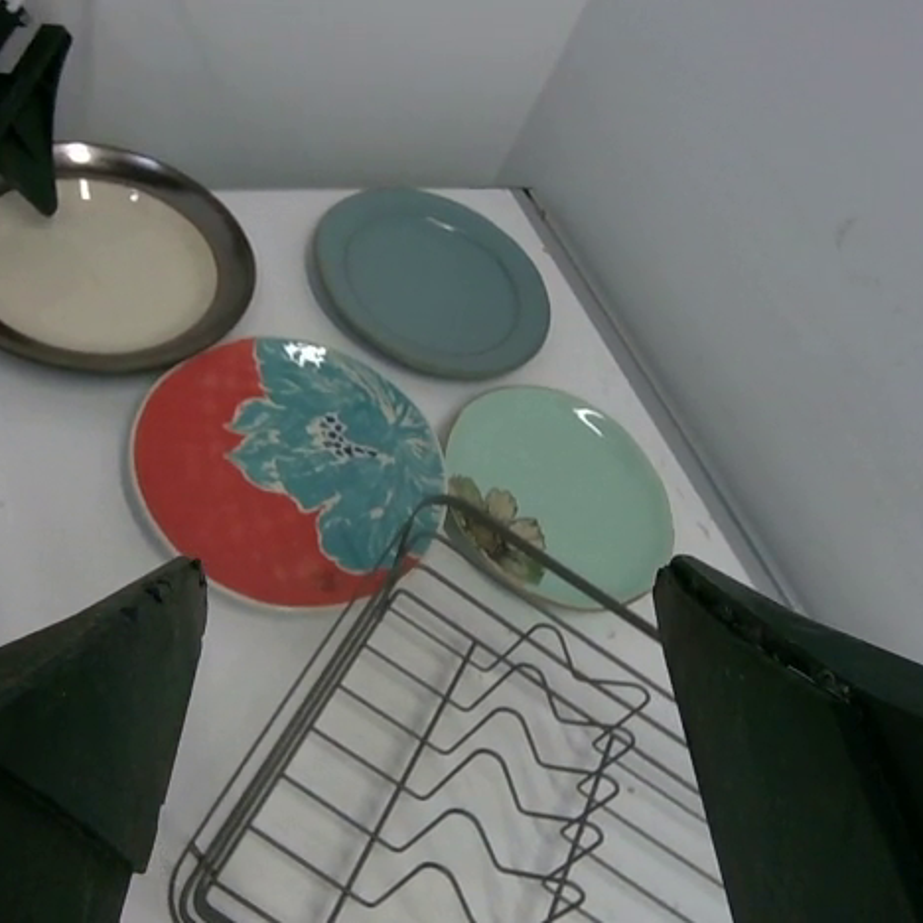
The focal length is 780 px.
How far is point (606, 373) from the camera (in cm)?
70.5
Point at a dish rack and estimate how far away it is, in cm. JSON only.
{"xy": [462, 760], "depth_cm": 46.0}
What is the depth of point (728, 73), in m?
0.667
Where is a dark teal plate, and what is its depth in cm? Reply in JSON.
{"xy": [423, 277], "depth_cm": 67.4}
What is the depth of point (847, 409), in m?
0.629
